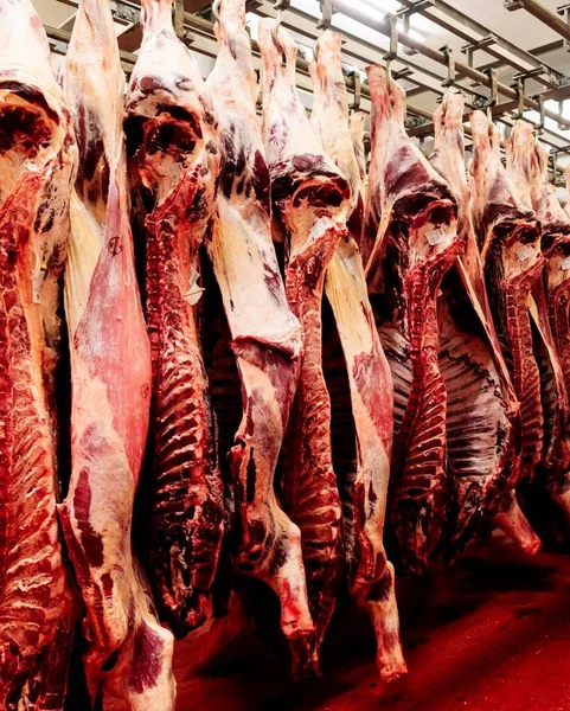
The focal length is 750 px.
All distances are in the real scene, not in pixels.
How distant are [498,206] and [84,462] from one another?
1978 millimetres

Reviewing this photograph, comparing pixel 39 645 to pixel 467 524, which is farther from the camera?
pixel 467 524

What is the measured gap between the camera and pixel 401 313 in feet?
7.89

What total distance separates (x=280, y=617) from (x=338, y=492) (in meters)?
0.35

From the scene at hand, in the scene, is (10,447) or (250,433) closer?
(10,447)

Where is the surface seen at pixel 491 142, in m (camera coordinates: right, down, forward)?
(0.82, -0.85, 3.01)

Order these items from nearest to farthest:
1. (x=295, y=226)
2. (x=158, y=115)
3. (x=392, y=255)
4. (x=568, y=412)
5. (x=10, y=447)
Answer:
(x=10, y=447)
(x=158, y=115)
(x=295, y=226)
(x=392, y=255)
(x=568, y=412)

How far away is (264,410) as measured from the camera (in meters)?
1.76

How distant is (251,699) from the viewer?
7.39 feet

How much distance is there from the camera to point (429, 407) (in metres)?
2.27

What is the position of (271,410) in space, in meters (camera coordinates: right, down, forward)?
(-0.03, 0.13, 1.77)

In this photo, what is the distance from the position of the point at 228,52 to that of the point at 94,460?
49.5 inches

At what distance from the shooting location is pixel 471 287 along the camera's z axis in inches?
100

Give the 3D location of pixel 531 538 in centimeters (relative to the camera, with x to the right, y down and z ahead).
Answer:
(89, 66, 271)

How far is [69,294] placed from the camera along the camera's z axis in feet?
5.20

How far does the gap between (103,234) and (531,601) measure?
2.35m

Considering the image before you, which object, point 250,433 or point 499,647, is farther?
point 499,647

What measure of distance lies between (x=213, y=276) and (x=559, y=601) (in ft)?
6.93

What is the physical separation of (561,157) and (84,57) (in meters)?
6.96

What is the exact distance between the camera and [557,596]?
10.2 ft

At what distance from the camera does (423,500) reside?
2283 mm

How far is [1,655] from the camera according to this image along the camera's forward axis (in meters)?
1.39

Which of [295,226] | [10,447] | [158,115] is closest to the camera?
[10,447]
